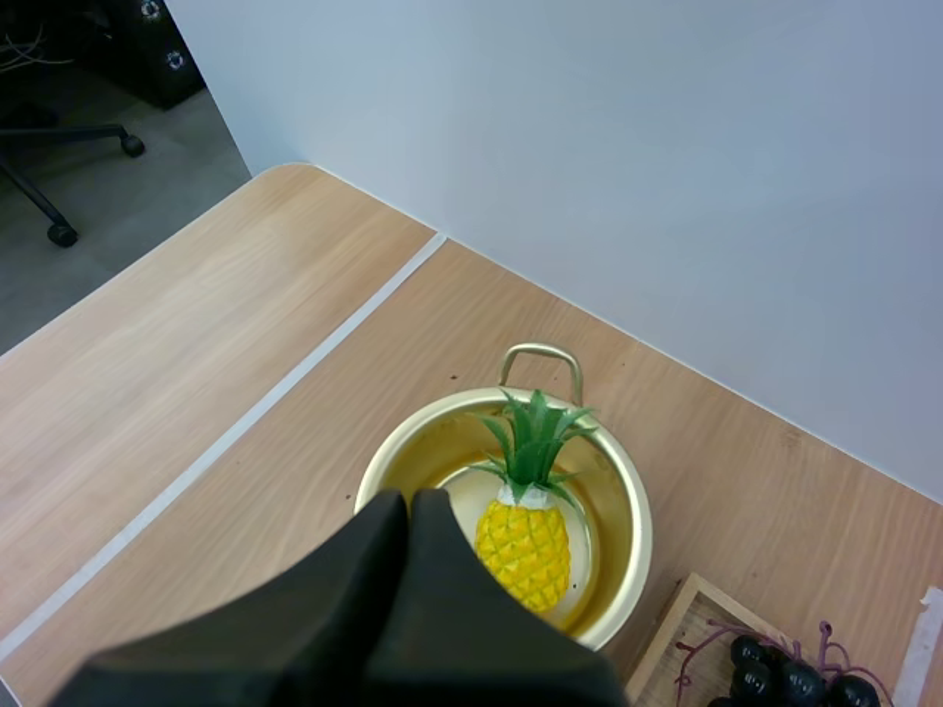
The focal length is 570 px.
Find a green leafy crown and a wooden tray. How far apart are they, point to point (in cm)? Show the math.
Green leafy crown: pixel (541, 427), depth ~ 33.2 cm
Wooden tray: pixel (699, 603), depth ~ 34.3 cm
Difference across the image ~ 14.5 cm
Depth difference = 34.3 - 33.2 = 1.1 cm
Total distance = sqrt(difference across the image**2 + depth difference**2) = sqrt(14.5**2 + 1.1**2) = 14.5 cm
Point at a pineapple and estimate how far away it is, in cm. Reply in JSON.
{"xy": [522, 544], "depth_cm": 30.9}
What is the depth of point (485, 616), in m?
0.066
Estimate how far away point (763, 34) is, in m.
0.251
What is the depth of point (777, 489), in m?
0.392
